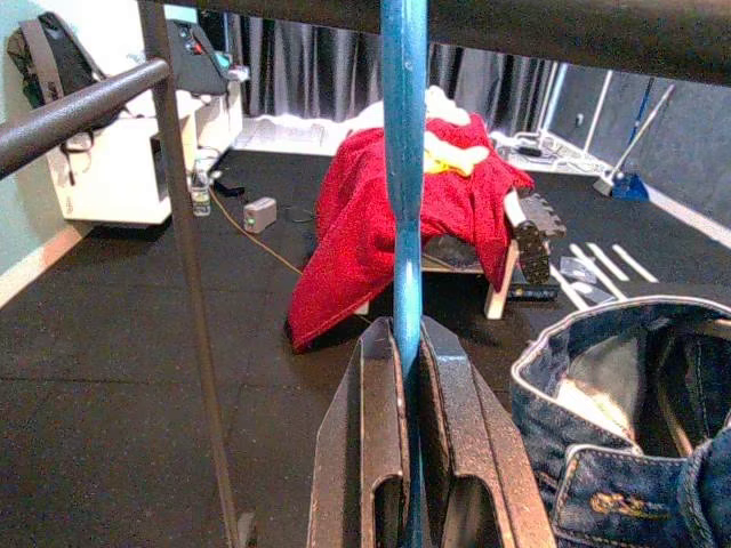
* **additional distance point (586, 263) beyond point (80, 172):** 0.37 m.
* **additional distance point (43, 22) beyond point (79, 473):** 0.40 m.
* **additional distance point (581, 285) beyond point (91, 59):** 0.24 m.
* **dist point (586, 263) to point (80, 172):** 1.88 m.
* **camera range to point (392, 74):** 0.08 m.
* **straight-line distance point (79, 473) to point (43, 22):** 1.23 m.
